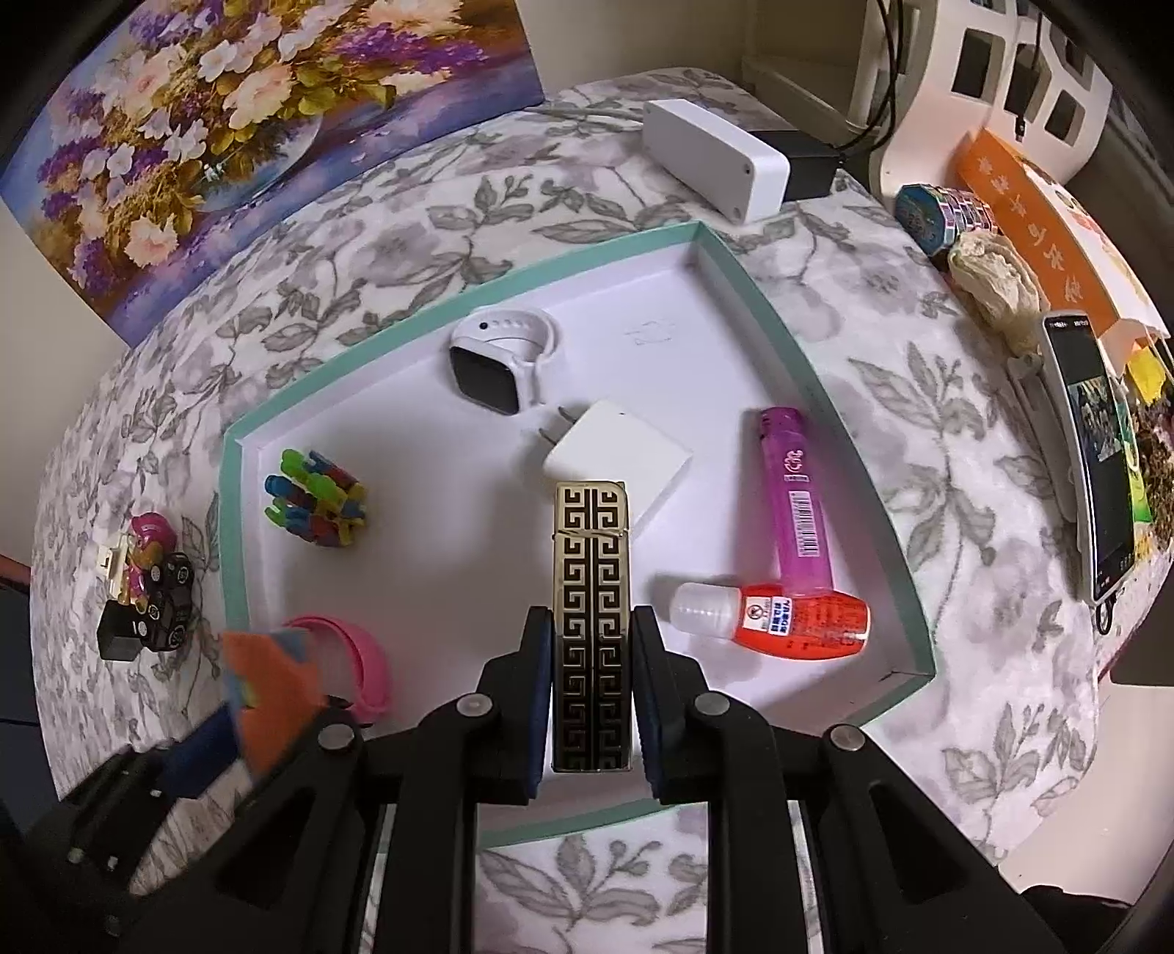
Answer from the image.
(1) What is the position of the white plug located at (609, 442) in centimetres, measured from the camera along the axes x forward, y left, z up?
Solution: (16.3, -0.9, 2.3)
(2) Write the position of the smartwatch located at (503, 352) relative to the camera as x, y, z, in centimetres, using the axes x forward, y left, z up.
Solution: (17.3, 3.3, 6.2)
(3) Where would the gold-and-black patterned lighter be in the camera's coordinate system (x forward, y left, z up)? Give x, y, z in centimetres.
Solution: (11.1, -0.2, -3.8)
